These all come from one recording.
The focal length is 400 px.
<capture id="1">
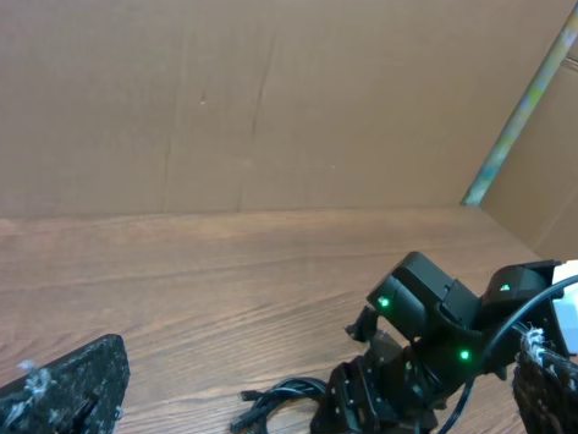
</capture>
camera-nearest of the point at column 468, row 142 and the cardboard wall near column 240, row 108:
the cardboard wall near column 240, row 108
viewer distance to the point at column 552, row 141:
94.7 centimetres
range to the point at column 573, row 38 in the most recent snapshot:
89.2 centimetres
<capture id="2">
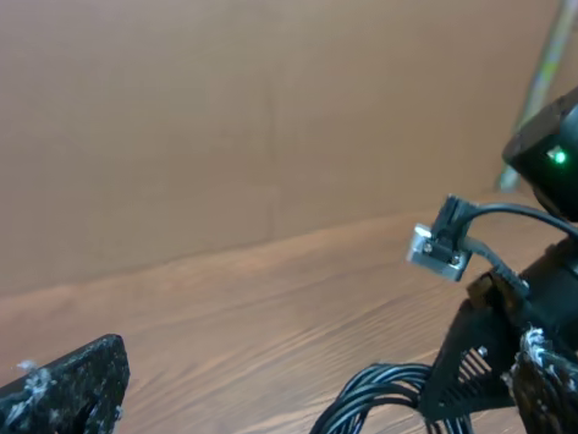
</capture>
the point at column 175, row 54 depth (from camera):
61.3 centimetres
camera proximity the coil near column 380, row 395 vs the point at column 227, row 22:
the coil near column 380, row 395
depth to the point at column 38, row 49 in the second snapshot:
55.0 centimetres
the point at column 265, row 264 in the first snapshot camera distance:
71.7 centimetres
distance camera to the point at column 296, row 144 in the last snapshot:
76.7 centimetres
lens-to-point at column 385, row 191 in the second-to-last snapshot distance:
97.5 centimetres
